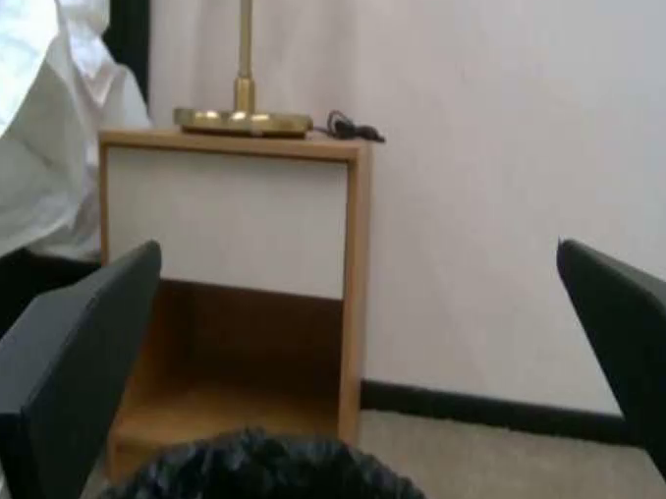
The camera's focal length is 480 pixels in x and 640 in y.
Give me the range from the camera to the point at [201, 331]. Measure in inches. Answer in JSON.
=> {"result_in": 41.0}
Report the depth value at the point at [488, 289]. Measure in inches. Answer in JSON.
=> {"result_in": 38.2}
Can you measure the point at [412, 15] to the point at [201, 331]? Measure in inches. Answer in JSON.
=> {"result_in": 25.7}
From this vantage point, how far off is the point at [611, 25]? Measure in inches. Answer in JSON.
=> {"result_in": 34.1}
